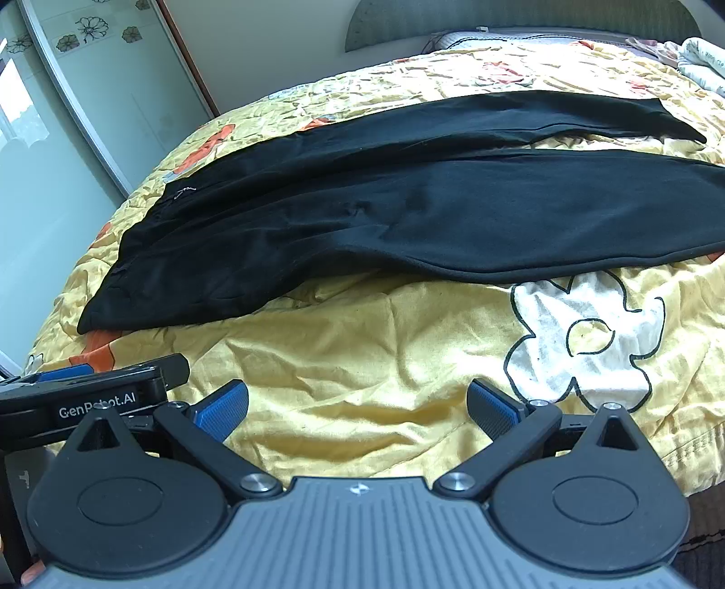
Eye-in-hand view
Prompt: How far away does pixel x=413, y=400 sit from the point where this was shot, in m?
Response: I'd say 0.125 meters.

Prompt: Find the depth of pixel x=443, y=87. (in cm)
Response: Approximately 44.6 centimeters.

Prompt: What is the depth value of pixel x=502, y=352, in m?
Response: Somewhere near 0.124 meters.

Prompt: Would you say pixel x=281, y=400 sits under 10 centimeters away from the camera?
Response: No

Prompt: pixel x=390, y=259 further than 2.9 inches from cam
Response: Yes

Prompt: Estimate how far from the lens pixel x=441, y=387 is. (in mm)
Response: Somewhere near 124 millimeters.

